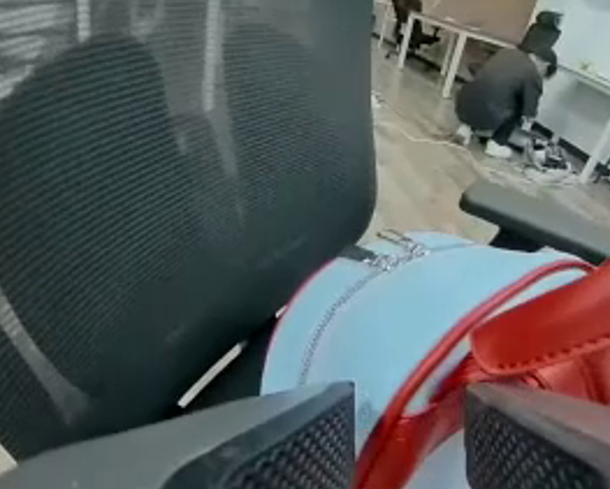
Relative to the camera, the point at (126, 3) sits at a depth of 19.3 centimeters.
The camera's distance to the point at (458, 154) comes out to 210.7 centimeters.
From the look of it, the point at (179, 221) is 27.4 centimeters from the camera.
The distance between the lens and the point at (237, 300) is 34.5 centimeters.
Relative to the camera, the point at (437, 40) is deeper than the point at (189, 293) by 365.7 centimeters.
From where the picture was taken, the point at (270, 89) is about 29.4 centimeters away.
